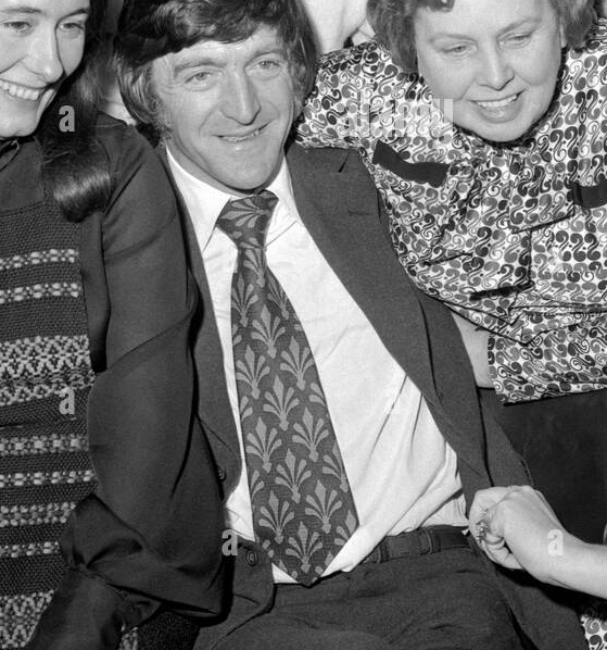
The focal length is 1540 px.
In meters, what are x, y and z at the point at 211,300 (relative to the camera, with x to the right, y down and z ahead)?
(-0.12, -0.03, 2.02)

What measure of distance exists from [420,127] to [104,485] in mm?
597

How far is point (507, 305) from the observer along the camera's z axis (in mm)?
2007

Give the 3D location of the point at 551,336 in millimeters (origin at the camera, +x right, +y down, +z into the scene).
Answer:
(324, 15, 2014)

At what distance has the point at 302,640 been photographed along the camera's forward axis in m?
1.84

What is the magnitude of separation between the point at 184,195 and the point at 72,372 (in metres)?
0.29

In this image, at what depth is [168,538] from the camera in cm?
185

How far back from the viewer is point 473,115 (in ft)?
6.23

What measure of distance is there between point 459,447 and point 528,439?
0.14 m

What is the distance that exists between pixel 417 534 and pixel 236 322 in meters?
0.36

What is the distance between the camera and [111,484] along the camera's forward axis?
1.86 meters

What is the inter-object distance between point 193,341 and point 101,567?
0.31 meters

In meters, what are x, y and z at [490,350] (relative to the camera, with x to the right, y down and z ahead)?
(0.25, 0.03, 2.07)

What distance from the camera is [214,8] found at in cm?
195

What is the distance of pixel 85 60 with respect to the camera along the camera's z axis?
77.7 inches

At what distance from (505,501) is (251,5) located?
70cm

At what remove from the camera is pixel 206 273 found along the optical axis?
6.65ft

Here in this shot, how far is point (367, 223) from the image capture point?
2.03m
